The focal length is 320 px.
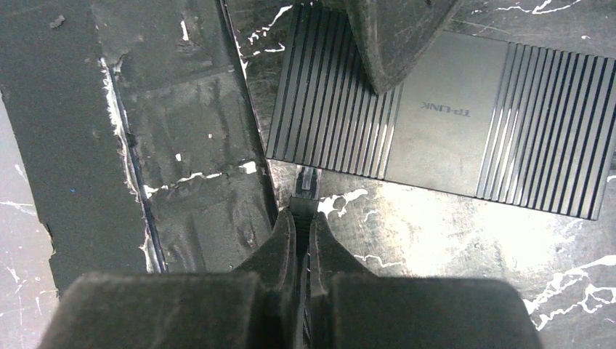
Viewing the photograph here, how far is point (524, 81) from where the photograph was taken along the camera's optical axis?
15.1cm

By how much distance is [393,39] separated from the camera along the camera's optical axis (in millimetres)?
103

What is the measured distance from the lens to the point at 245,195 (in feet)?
0.529

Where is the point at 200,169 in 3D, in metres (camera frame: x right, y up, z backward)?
(-0.056, 0.004, -0.162)

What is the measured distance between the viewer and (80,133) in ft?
0.522

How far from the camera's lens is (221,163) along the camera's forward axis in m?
0.161

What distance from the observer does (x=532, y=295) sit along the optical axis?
0.514 feet

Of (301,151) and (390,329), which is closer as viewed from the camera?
(390,329)

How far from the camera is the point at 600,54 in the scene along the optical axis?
0.150m

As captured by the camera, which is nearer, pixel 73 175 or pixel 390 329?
pixel 390 329

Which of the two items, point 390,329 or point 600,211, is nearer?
point 390,329

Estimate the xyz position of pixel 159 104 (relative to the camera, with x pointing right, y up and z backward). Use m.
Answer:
(-0.076, 0.038, -0.160)

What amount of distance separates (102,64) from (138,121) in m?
0.033

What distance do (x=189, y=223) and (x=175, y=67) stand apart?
0.080 m

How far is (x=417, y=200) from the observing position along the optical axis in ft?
0.512

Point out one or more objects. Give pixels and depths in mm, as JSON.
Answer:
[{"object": "plug", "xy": [306, 190], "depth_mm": 146}]

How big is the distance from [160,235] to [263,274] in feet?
0.357

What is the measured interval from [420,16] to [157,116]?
0.130 metres
